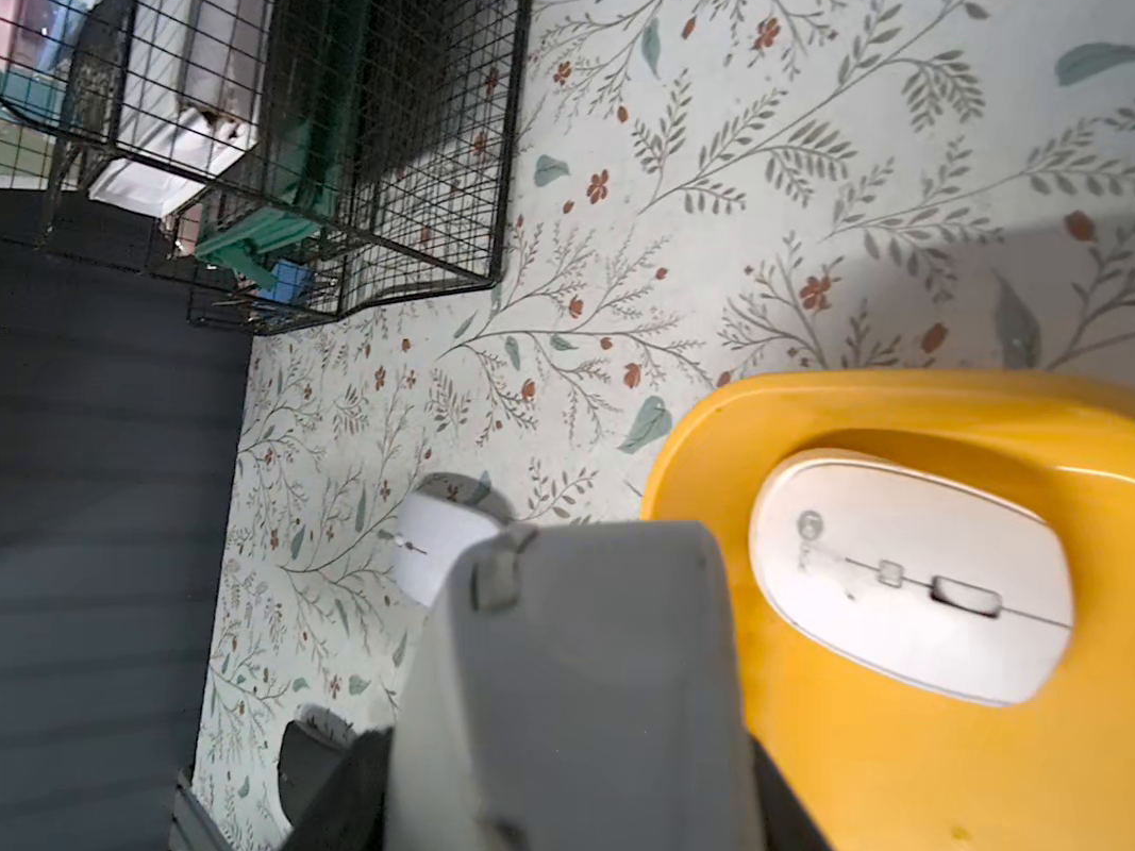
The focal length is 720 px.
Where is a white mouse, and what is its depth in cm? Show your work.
Location: (916, 572)
Edge pixels: (879, 672), (943, 479)
Apparent span = sqrt((943 - 879)^2 + (672 - 479)^2) = 203 px
Actual span ≈ 5.7 cm
Distance from the camera = focal length * actual span / apparent span = 720 * 5.7 / 203 = 20.2 cm
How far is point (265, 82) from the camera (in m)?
0.335
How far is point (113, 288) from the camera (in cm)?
69.4
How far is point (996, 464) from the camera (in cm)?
21.2
